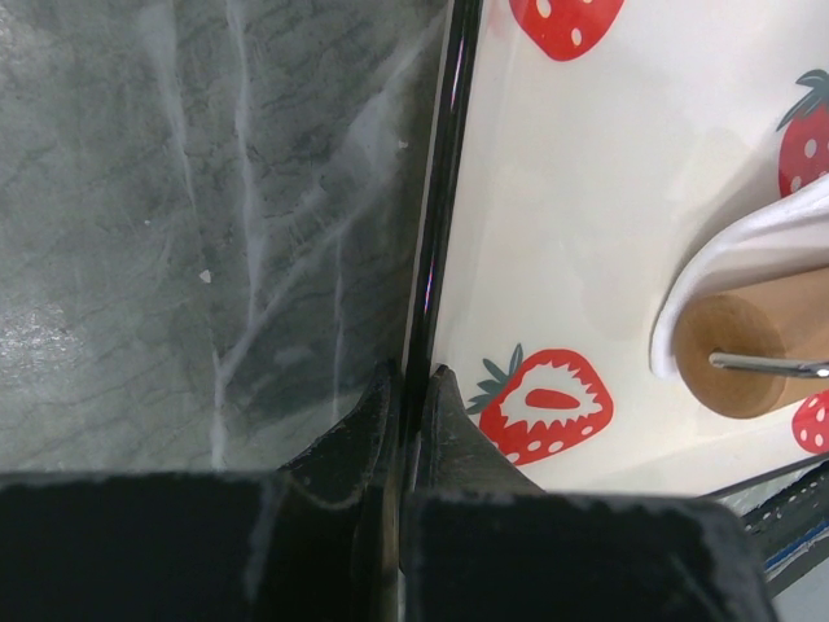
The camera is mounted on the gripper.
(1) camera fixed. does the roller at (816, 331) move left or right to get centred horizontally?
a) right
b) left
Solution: b) left
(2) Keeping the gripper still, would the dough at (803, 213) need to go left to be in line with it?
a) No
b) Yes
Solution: b) Yes
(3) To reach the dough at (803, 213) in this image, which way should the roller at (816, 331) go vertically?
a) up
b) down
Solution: a) up
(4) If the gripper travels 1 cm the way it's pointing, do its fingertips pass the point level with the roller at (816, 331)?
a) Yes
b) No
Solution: b) No
